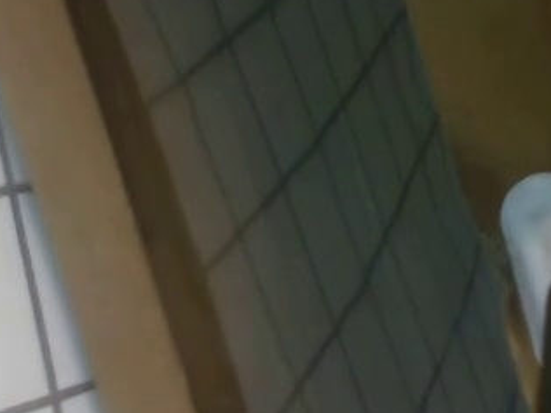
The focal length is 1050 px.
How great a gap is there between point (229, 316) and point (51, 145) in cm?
5.3

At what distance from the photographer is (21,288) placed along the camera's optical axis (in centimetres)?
24.1

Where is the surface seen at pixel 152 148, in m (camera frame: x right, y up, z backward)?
(-0.025, 0.012, -0.217)

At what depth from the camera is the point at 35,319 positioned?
0.793ft

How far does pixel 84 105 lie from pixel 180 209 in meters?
0.03

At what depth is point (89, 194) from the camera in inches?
8.89

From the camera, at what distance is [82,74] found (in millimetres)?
219

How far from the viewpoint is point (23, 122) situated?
0.23 metres

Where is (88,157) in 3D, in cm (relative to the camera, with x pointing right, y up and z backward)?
(-3.9, 1.0, -22.4)

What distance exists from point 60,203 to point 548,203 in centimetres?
11.2

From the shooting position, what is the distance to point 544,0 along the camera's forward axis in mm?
159

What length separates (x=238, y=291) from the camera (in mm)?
219

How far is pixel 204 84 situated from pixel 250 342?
54mm

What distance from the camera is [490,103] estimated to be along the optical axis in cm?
17.0

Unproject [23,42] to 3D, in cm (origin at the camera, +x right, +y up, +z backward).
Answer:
(-5.3, 3.5, -22.6)

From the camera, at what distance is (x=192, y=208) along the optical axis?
0.22 m

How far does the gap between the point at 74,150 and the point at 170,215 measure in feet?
0.08
